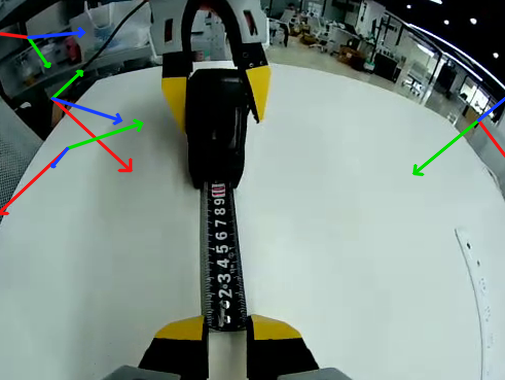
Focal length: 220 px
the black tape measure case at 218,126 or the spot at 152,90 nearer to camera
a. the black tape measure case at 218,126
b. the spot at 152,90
a
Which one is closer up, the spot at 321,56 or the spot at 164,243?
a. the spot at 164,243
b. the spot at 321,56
a
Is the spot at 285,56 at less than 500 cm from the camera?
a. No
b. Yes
b
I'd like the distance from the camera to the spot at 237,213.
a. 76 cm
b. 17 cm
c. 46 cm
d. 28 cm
b
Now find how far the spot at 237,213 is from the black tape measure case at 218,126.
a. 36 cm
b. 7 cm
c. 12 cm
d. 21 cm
b
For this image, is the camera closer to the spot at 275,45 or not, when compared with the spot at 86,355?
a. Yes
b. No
b
